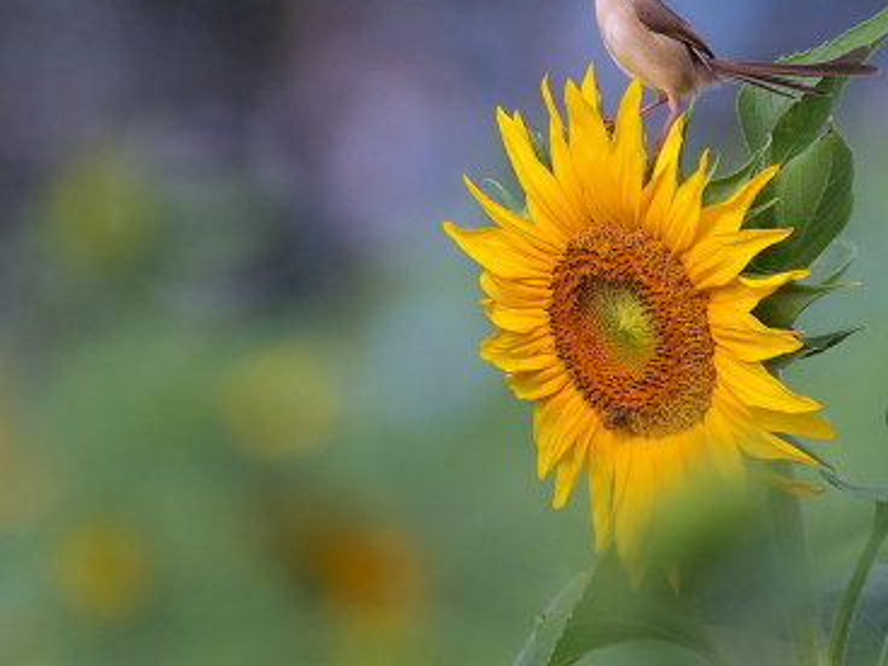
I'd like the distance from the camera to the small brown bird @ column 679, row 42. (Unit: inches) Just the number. 42.7
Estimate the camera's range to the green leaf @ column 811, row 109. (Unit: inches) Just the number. 39.9
